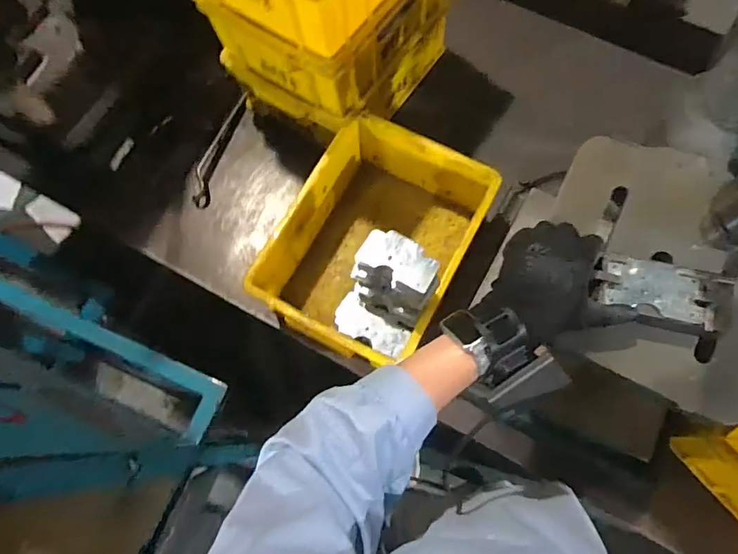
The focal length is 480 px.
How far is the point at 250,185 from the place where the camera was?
0.87 metres

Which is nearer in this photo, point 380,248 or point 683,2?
point 380,248

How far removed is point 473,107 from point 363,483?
28.39 inches

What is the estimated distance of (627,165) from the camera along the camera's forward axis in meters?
0.52

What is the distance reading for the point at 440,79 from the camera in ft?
2.86

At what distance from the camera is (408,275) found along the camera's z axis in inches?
22.50

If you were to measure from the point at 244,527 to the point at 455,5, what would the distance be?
1.03 meters

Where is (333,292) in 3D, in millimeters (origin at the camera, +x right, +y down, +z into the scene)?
(-58, 25, 805)

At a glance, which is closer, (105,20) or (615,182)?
(615,182)

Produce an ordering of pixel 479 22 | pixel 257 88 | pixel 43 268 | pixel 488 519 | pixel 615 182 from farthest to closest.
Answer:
pixel 43 268 → pixel 479 22 → pixel 257 88 → pixel 615 182 → pixel 488 519

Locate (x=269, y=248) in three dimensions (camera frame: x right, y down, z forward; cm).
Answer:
(-14.3, -4.1, 69.6)

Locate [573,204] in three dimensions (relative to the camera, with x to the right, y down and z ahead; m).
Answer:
(0.227, -0.080, 0.518)

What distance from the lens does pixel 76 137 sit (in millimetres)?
851

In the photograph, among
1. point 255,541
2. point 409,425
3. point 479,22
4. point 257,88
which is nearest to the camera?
point 255,541

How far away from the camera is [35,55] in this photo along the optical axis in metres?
0.89

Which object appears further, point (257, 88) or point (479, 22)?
point (479, 22)

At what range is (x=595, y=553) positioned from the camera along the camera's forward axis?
40.9cm

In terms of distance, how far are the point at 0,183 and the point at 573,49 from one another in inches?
71.85

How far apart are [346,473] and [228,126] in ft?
2.38

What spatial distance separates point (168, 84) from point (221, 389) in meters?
0.57

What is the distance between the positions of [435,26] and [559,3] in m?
0.53

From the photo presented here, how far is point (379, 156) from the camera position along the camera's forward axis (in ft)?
2.69

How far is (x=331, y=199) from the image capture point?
0.79m
